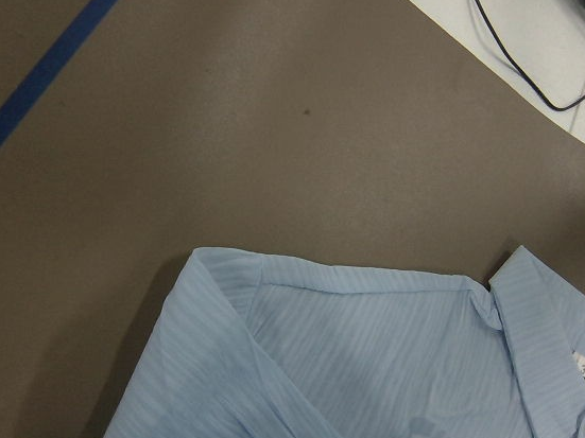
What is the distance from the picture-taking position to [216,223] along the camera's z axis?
254 mm

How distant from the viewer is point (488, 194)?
334 mm

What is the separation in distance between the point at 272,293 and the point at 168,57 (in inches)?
5.33

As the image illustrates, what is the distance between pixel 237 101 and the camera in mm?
271

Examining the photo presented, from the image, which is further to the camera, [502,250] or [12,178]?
[502,250]

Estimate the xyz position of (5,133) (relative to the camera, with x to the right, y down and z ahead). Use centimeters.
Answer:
(-13.0, -3.9, 22.2)

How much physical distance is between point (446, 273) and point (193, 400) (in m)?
0.172

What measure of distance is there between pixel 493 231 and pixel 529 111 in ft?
0.330

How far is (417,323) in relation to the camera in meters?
0.293

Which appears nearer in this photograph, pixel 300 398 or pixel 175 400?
pixel 175 400

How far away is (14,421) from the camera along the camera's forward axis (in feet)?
0.673

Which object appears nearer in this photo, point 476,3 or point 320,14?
point 320,14

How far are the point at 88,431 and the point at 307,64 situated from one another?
22.3 centimetres

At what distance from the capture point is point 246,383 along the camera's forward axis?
23.4 centimetres

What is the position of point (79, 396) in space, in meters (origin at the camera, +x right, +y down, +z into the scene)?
(-0.094, 0.078, 0.216)

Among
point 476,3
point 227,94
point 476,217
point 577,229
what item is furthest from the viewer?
point 476,3

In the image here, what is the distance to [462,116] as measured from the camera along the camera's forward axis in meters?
0.335

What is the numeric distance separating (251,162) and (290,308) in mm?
81

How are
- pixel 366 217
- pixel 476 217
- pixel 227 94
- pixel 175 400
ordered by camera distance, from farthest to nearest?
pixel 476 217
pixel 366 217
pixel 227 94
pixel 175 400

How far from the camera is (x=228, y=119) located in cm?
26.7

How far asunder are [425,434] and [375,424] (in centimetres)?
3.4

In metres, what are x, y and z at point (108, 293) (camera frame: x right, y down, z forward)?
(-0.085, 0.034, 0.228)

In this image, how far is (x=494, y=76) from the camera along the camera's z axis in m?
0.354
